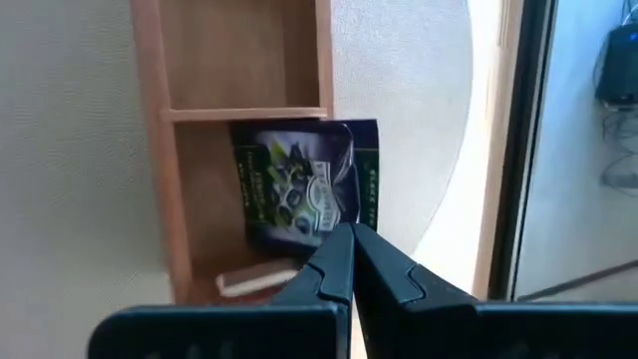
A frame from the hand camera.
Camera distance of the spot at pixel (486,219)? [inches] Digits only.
12.4
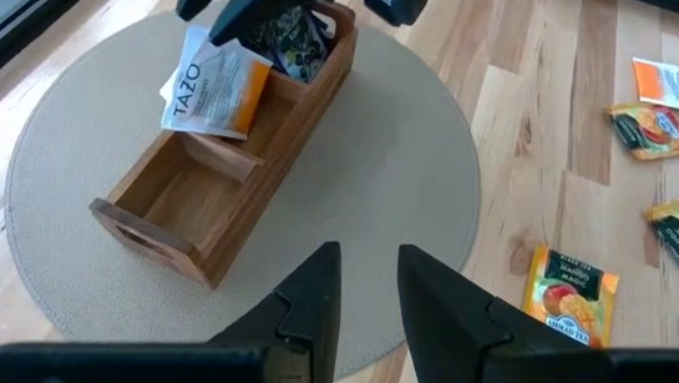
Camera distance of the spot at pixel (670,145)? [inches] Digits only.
15.2
